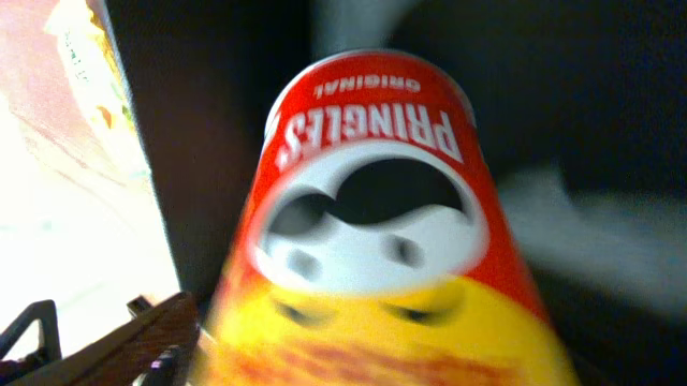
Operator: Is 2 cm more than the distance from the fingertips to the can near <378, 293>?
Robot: no
